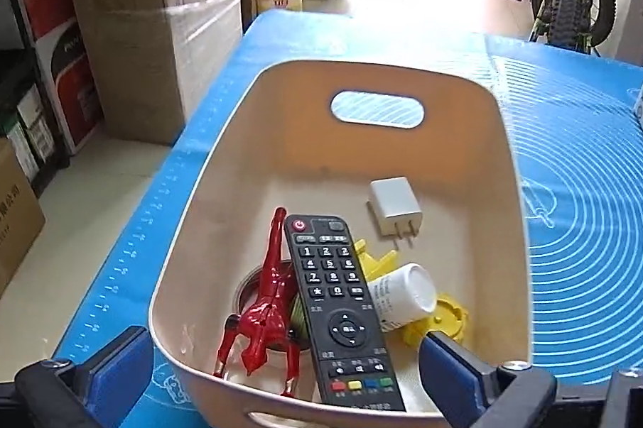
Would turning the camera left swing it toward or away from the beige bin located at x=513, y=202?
away from
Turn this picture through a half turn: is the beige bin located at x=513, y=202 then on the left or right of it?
left
